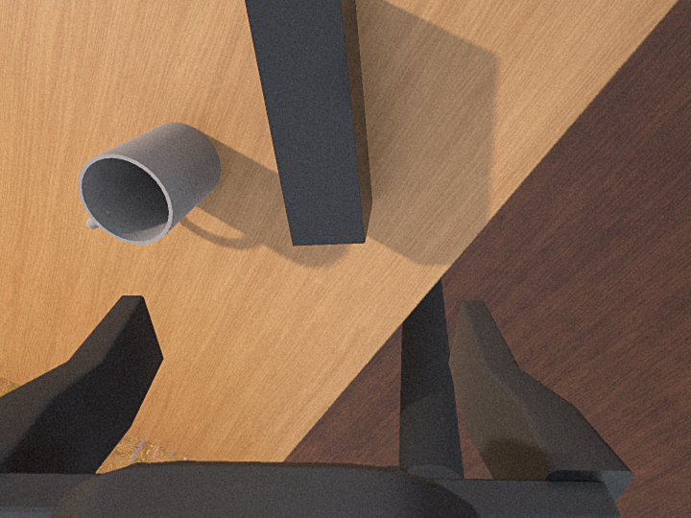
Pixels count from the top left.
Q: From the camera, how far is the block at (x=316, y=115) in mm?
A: The estimated depth of the block at (x=316, y=115) from the camera is 287 mm.
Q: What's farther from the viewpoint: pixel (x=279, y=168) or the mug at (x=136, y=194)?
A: Seen from the camera, of pixel (x=279, y=168) and the mug at (x=136, y=194) the further one is the mug at (x=136, y=194).
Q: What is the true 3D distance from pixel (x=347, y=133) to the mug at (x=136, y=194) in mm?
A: The direct distance between pixel (x=347, y=133) and the mug at (x=136, y=194) works out to 213 mm.
